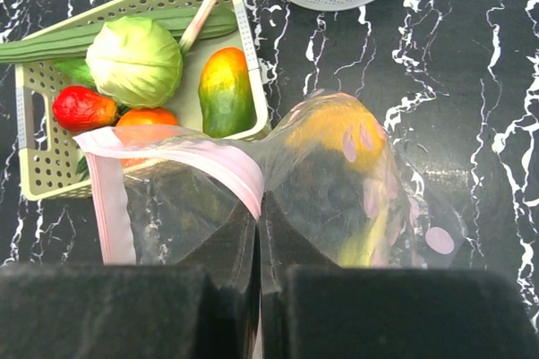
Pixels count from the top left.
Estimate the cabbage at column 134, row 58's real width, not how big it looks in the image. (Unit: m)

0.095 meters.

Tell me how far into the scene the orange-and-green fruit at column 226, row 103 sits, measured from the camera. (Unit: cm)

42.0 centimeters.

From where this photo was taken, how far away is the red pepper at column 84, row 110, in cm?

47.8 centimeters.

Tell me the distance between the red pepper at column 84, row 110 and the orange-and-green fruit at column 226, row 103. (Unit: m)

0.191 meters.

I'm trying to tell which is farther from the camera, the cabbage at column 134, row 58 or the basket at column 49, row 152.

The basket.

